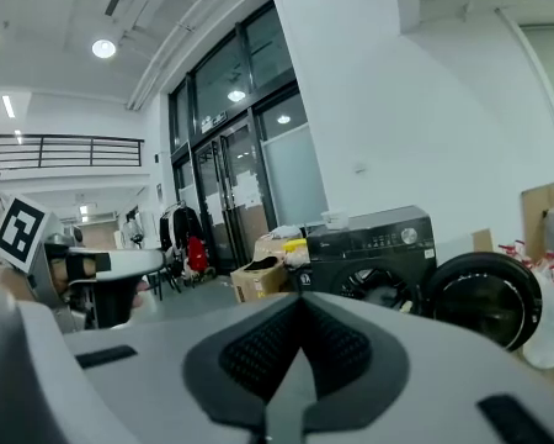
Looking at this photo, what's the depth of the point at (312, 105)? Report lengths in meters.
Close to 1.611 m.

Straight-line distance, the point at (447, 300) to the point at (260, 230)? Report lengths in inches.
approx 94.5 in

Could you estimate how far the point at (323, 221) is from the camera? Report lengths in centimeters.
213.9 cm from the camera.

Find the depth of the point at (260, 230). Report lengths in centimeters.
273.9 cm or so.

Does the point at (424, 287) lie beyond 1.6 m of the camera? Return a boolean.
False

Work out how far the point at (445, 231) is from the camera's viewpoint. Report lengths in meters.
1.162 m, roughly.

